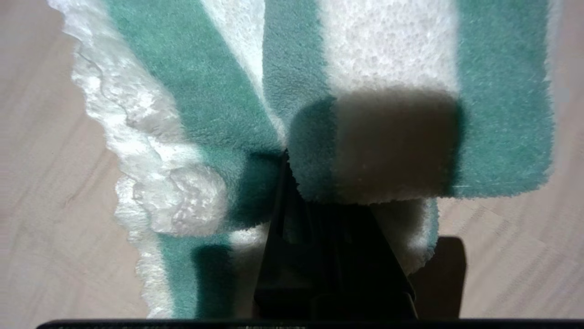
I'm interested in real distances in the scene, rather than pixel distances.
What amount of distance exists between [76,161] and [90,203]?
0.020 metres

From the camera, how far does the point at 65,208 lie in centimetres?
13.4

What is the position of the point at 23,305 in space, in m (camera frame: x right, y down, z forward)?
(-0.122, 0.063, 0.134)

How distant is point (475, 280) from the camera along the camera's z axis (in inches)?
5.26

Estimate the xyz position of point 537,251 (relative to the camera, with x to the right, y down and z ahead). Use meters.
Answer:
(0.110, 0.038, 0.130)

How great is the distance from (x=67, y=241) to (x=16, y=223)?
0.024 m

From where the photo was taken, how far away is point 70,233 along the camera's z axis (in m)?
0.135

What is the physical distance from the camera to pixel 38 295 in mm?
134

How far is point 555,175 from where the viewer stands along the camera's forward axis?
127 millimetres

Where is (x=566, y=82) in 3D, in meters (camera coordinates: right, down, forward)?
(0.120, -0.037, 0.127)

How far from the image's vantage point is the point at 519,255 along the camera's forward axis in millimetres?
131

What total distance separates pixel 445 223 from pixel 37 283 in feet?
0.623

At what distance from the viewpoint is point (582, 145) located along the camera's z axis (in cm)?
12.7

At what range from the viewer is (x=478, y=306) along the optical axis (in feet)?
0.438

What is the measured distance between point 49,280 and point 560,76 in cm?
24.7

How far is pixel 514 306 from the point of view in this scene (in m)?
0.131

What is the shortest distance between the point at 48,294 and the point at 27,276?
0.013m
